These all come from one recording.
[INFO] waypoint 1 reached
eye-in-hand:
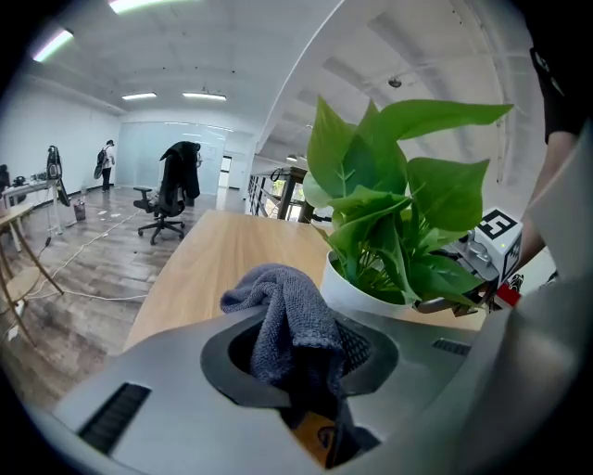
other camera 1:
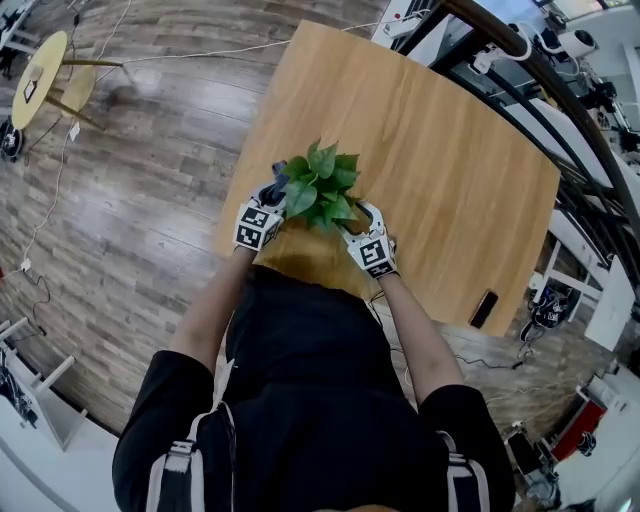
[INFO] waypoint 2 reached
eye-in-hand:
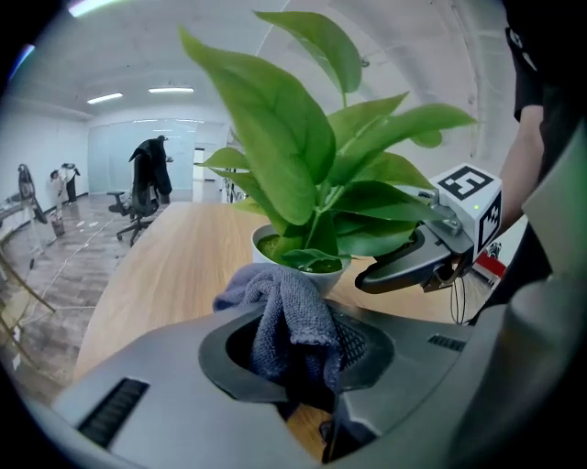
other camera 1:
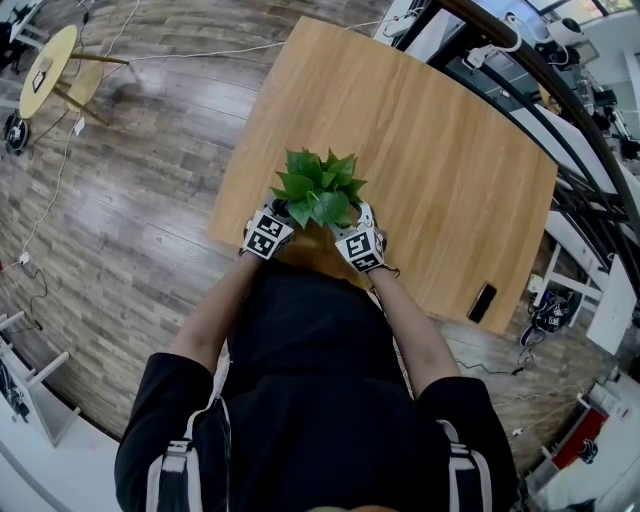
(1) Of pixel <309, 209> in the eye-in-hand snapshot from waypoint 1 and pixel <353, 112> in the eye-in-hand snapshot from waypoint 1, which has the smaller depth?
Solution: pixel <309, 209> in the eye-in-hand snapshot from waypoint 1
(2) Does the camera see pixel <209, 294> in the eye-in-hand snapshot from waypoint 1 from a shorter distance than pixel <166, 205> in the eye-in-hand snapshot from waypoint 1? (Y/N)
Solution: Y
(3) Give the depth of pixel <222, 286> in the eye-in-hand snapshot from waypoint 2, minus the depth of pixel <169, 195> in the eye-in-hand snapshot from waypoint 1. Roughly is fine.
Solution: -100 cm
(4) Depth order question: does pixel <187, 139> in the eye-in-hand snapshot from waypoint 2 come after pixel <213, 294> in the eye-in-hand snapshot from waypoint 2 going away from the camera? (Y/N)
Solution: Y
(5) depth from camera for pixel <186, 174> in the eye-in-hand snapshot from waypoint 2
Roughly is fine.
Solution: 364 cm
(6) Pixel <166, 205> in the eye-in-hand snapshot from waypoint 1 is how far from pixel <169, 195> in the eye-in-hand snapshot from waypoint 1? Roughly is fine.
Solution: 13 cm
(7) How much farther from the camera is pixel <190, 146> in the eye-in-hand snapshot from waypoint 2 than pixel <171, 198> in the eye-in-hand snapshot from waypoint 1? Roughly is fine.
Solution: 211 cm
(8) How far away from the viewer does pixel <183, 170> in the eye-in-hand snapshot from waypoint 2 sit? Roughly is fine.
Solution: 355 cm
